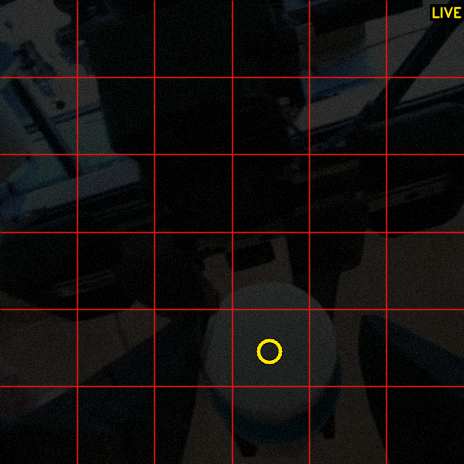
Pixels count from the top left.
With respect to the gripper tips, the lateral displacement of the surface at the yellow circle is 0.4cm left.
